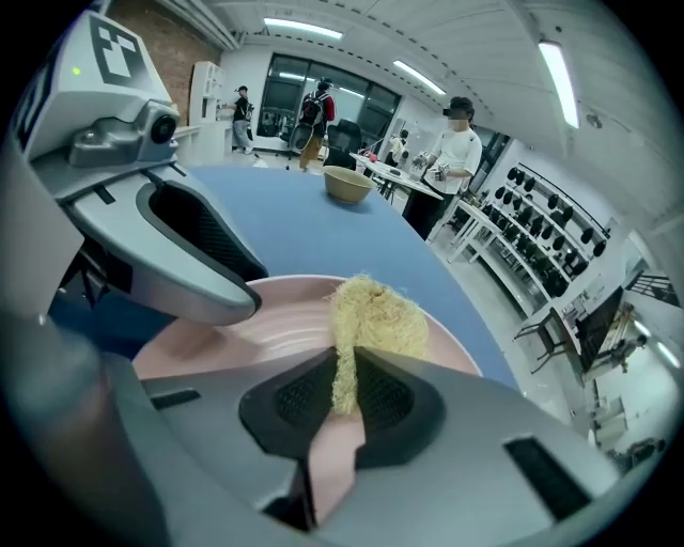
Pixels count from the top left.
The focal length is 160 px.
The plate @ (x=246, y=326) — depth? (in cm) Maybe 10cm.
Point (x=213, y=357) — depth? (in cm) Maybe 8cm.
The sponge @ (x=374, y=321) — depth? (in cm) Maybe 12cm.
